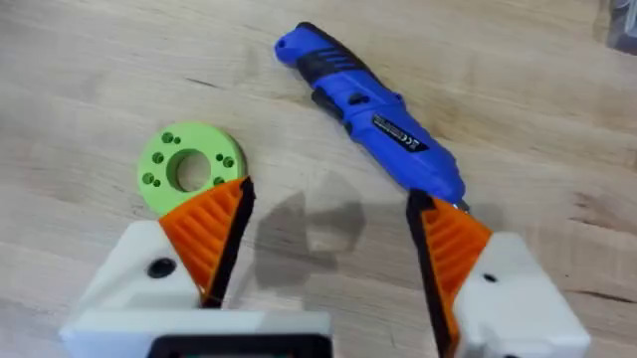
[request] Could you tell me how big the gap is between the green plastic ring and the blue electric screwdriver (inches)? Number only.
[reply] 3
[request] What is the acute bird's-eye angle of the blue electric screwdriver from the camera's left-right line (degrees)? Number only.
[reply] 45
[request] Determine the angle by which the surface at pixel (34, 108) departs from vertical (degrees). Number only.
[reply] 90
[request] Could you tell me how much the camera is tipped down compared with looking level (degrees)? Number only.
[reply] 82
